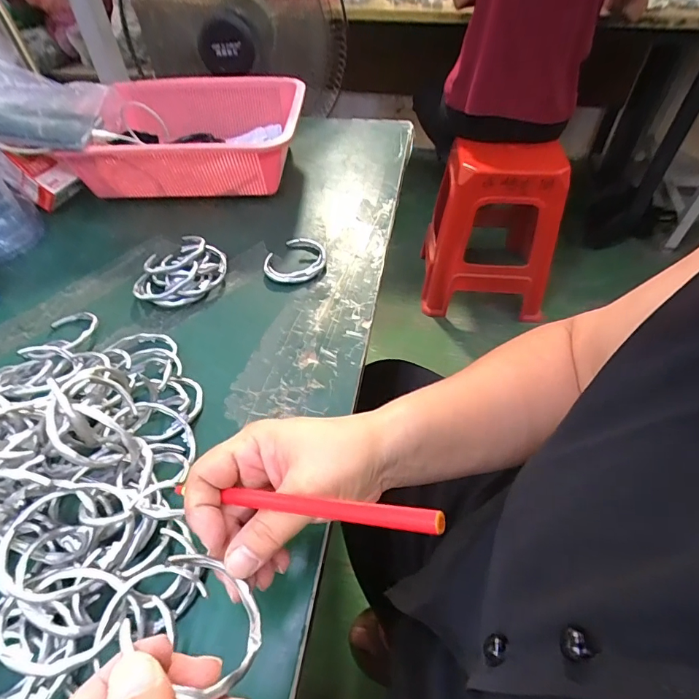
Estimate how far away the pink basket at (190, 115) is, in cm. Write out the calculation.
Edges: (51, 155), (287, 155)
Real size across the view: about 31.2 cm
Size in pixels = 287 - 51 = 236 px
Focal length: about 430 px
Distance from the camera = focal length * real size / size in pixels = 430 * 31.2 / 236 = 56.8 cm
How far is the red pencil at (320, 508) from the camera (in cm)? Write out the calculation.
Edges: (221, 497), (445, 523)
Real size across the view: about 11.0 cm
Size in pixels = sqrt((445 - 221)^2 + (523 - 497)^2) = 226 px
Distance from the camera = focal length * real size / size in pixels = 430 * 11.0 / 226 = 20.9 cm
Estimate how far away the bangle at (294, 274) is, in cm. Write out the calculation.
Edges: (263, 262), (326, 262)
Real size across the view: about 6.7 cm
Size in pixels = 326 - 263 = 63 px
Distance from the camera = focal length * real size / size in pixels = 430 * 6.7 / 63 = 45.7 cm
